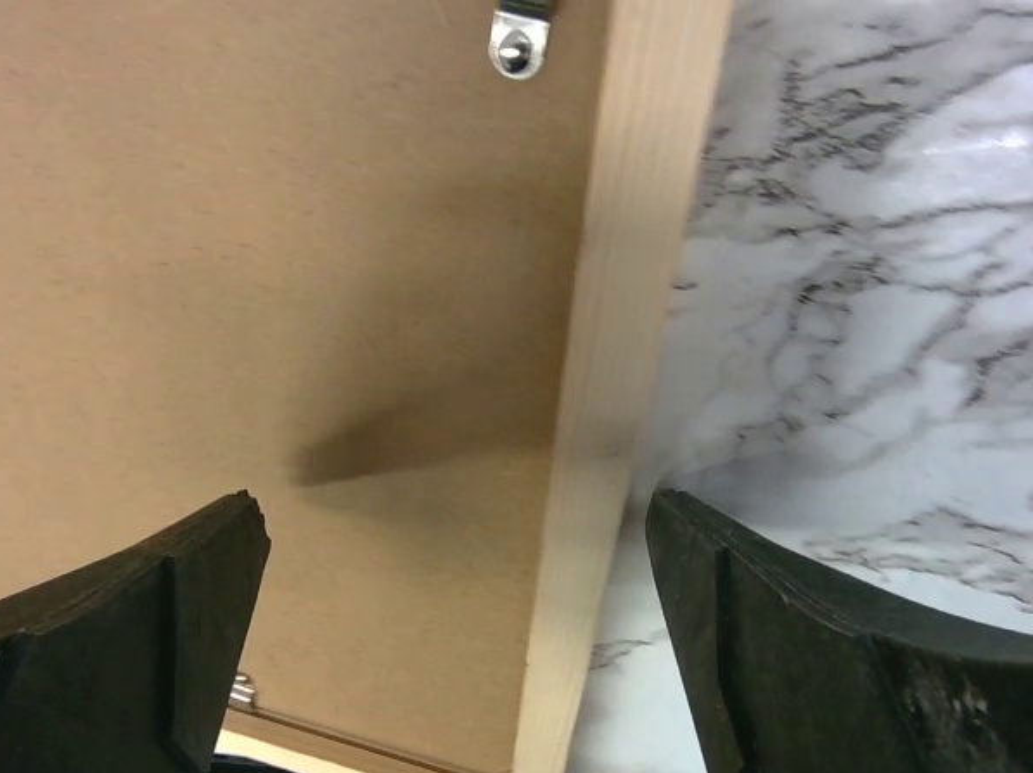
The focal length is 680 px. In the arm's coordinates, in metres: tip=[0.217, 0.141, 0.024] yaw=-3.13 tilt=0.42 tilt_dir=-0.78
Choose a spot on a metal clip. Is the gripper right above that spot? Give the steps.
Metal clip: pixel (519, 26)
Spot straight below the gripper: (468, 484)
Offset right in the image ≈ 0.011 m
Offset up in the image ≈ 0.092 m
Image right, in the arm's axes = (cos(yaw), sin(yaw)) = (cos(-3.13), sin(-3.13)) = (-1.000, -0.012)
Image up, in the arm's axes = (-sin(yaw), cos(yaw)) = (0.012, -1.000)
Move = offset right * image right + offset up * image up = 0.011 * (-1.000, -0.012) + 0.092 * (0.012, -1.000) = (-0.010, -0.092) m
New position = tip + move = (0.217, 0.141) + (-0.010, -0.092) = (0.207, 0.049) m
Distance to move = sqrt((-0.010)^2 + (-0.092)^2) = 0.093 m
Lined up (within 0.02 m)? 0.093 >= 0.02, so no
